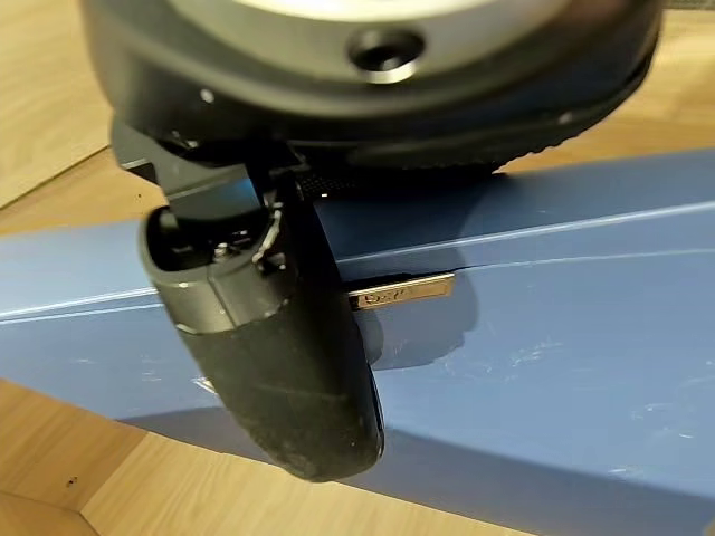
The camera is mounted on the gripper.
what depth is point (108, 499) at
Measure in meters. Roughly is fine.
0.45m
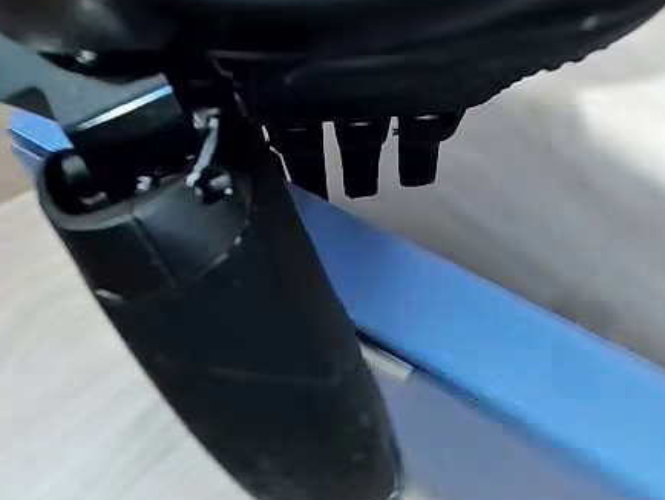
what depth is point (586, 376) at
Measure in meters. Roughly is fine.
0.11m
